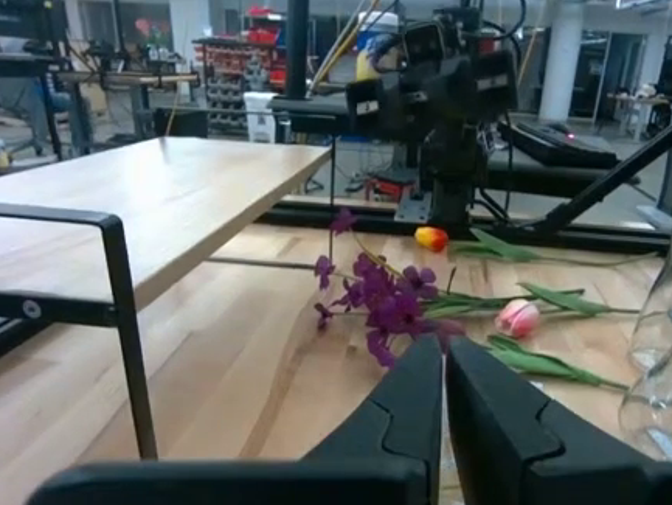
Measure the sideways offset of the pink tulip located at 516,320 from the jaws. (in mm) 100 millimetres to the right
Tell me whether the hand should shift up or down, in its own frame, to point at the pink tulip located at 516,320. down
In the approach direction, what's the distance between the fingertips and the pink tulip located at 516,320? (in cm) 33.5 centimetres
